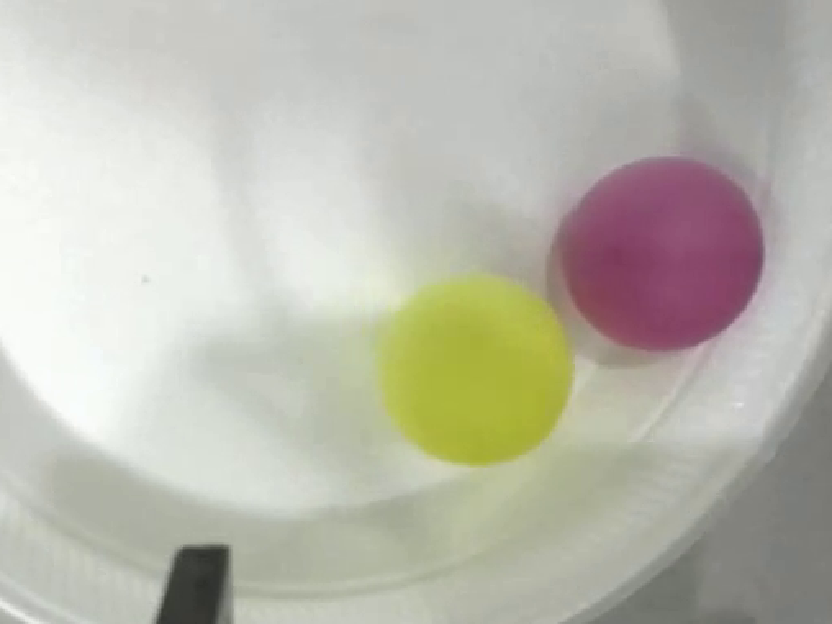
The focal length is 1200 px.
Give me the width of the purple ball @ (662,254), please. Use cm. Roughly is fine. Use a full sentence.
The width of the purple ball @ (662,254) is 4 cm.
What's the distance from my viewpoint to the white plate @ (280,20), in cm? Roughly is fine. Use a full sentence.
The distance between the lens and the white plate @ (280,20) is 24 cm.
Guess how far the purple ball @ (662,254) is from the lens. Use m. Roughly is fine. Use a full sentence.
Relative to the camera, the purple ball @ (662,254) sits at a depth of 0.24 m.
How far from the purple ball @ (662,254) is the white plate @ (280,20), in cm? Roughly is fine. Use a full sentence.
The estimated distance from the purple ball @ (662,254) to the white plate @ (280,20) is 9 cm.
